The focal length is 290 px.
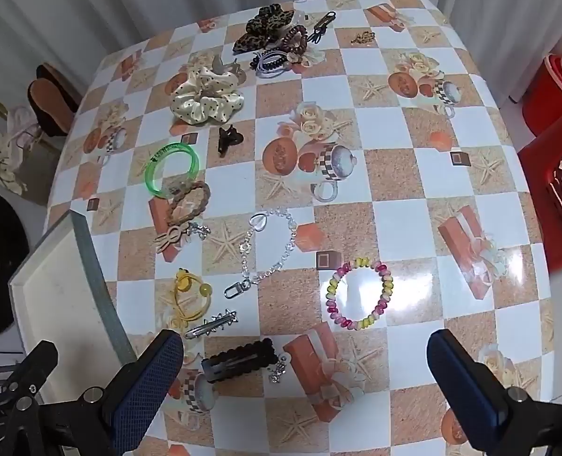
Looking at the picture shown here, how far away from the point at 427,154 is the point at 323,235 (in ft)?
0.538

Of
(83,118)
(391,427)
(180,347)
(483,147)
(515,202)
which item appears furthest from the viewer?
(83,118)

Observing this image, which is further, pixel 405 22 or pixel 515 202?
pixel 405 22

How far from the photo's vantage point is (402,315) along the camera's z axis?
264mm

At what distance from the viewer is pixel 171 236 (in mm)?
333

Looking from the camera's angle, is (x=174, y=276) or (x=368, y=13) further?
(x=368, y=13)

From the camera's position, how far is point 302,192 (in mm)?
321

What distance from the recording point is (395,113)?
334mm

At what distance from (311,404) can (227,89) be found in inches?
15.31

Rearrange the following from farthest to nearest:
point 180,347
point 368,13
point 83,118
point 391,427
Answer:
point 83,118 → point 368,13 → point 391,427 → point 180,347

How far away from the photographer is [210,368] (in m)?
0.272

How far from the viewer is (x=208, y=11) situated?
2.085ft

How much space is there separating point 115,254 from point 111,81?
389 mm

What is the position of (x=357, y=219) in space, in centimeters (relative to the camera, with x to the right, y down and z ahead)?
(8.1, -1.0, 30.1)

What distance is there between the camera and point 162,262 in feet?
1.073

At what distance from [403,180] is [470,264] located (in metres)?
0.122

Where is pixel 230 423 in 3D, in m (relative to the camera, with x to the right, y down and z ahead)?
(-0.059, 0.209, 0.258)

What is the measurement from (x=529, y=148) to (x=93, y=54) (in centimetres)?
138.0

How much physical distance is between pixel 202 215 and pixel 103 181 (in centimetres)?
19.9

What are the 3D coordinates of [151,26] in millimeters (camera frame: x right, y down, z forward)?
(-354, -542, 577)

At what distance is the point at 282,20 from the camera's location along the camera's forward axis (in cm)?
36.0

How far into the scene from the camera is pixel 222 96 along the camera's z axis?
13.91 inches
